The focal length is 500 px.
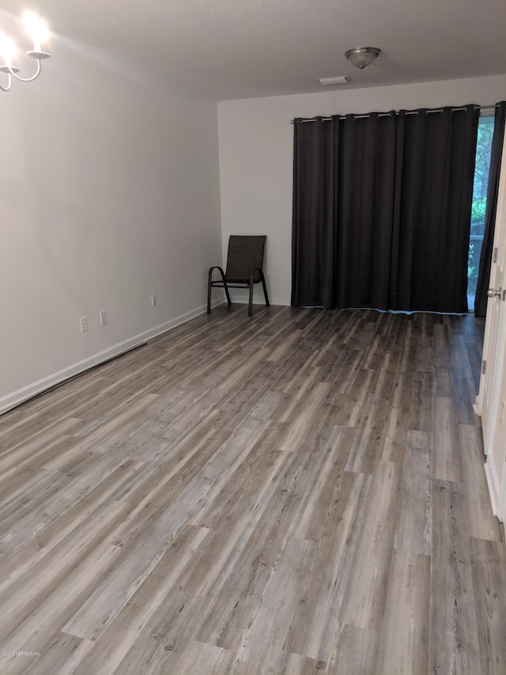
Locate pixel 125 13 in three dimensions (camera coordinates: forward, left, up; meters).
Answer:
(2.98, 0.76, 1.94)

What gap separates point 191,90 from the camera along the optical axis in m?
5.00

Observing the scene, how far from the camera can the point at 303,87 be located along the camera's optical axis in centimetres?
510

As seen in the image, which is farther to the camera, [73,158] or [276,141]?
[276,141]

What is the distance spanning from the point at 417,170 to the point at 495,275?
2877mm

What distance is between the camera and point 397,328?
486cm

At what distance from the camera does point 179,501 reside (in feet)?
7.00

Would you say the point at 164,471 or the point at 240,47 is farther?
the point at 240,47

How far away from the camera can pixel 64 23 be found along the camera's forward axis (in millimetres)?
3111

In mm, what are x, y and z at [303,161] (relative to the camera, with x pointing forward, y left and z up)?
(5531, -566, 1956)

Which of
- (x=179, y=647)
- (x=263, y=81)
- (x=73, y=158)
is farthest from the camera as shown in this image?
(x=263, y=81)

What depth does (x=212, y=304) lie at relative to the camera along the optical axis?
6.03 m

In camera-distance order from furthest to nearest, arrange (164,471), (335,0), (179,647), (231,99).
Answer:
1. (231,99)
2. (335,0)
3. (164,471)
4. (179,647)

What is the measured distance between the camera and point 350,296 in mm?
5688

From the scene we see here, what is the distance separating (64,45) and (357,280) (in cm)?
358

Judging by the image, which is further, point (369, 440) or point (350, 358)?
point (350, 358)

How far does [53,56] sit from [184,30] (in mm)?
907

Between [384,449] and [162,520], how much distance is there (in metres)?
1.17

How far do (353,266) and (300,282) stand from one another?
652mm

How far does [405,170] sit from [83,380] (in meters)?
3.83

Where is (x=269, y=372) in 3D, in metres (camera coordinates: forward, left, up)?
(3.71, -0.12, -0.26)

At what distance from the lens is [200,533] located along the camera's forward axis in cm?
192

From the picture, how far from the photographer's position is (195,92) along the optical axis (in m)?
5.08
